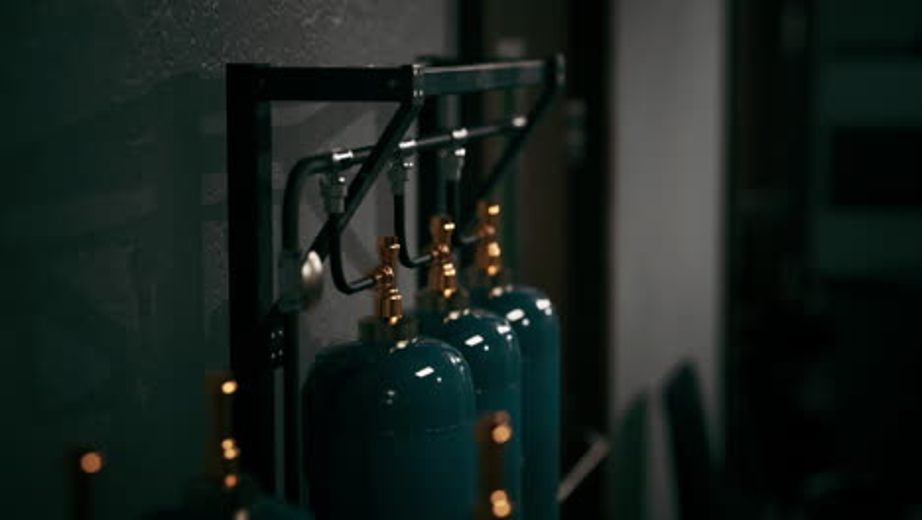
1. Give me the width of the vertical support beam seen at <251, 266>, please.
0.05 m.
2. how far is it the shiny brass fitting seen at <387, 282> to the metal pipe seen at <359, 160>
0.17 m.
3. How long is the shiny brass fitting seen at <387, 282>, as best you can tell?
0.12 m.
